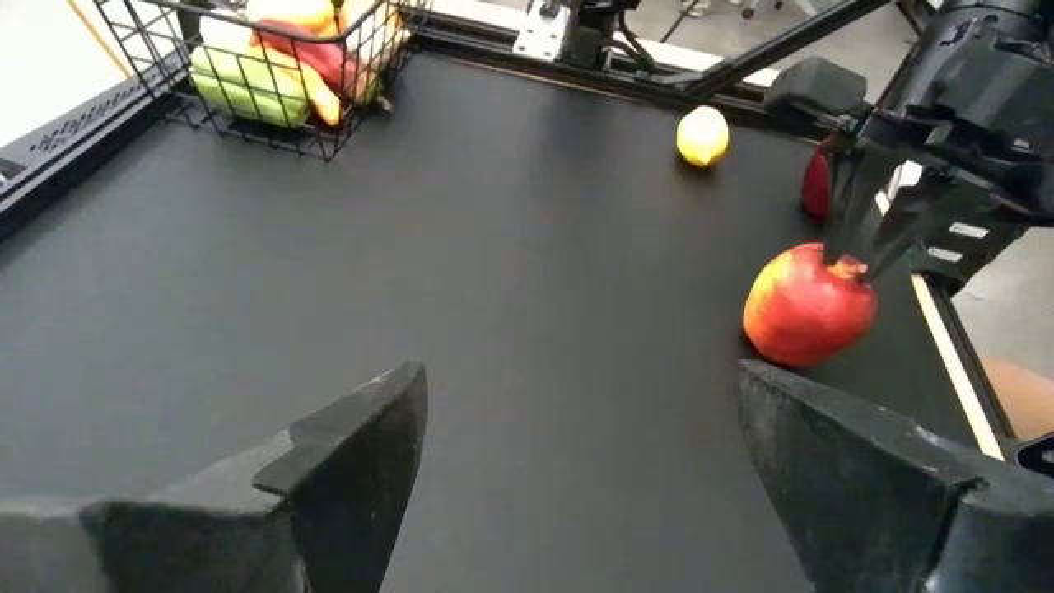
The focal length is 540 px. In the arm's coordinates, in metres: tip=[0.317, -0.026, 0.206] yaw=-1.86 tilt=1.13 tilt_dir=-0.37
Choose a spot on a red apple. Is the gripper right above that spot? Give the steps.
Red apple: pixel (811, 302)
Going straight down, the gripper lands: below the picture
Error right in the picture ≈ 0.199 m
Error up in the picture ≈ 0.184 m
Picture right, in the arm's axes = (cos(yaw), sin(yaw)) = (cos(-1.86), sin(-1.86)) = (-0.285, -0.958)
Picture up, in the arm's axes = (-sin(yaw), cos(yaw)) = (0.958, -0.285)
Move = error right × picture right + error up × picture up = 0.199 × (-0.285, -0.958) + 0.184 × (0.958, -0.285) = (0.120, -0.243) m
New position = tip + move = (0.317, -0.026) + (0.120, -0.243) = (0.437, -0.269) m
Distance to move = √(0.120² + (-0.243)²) = 0.271 m
Lined up (within 0.02 m)? 0.271 ≥ 0.02, so no
